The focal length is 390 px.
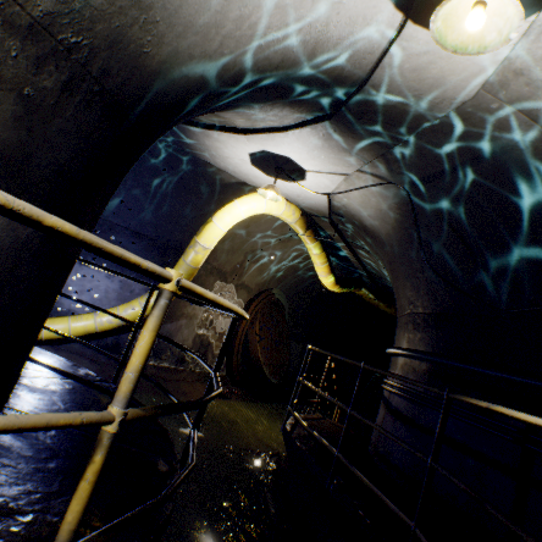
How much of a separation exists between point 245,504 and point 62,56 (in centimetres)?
548

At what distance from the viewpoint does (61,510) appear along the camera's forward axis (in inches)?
77.7

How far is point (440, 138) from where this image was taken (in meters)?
4.32

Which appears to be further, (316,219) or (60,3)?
(316,219)

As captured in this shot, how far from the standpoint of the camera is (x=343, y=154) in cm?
524

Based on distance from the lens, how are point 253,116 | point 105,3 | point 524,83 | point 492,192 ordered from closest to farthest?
point 105,3, point 524,83, point 492,192, point 253,116

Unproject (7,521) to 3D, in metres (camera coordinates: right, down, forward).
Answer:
(-1.17, 1.10, 1.75)

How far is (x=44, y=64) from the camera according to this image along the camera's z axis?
2.00 m

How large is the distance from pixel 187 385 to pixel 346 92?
7.47 metres

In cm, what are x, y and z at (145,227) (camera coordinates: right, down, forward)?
(-273, -96, 824)

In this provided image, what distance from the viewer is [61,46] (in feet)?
6.65

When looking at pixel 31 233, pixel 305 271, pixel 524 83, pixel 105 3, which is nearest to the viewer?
pixel 105 3

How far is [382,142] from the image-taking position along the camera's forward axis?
15.3 ft

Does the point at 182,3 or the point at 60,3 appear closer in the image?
the point at 60,3

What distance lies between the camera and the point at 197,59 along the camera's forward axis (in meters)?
2.79

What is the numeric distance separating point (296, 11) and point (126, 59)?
1359 millimetres

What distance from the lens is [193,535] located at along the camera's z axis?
4.18m

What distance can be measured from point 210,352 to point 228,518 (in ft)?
18.6

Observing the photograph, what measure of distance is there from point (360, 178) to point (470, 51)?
11.3 ft

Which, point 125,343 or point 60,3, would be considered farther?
point 125,343

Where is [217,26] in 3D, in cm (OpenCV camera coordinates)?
(-38, -175, 264)

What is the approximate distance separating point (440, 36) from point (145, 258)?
715 centimetres

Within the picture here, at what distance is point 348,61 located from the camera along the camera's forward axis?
141 inches
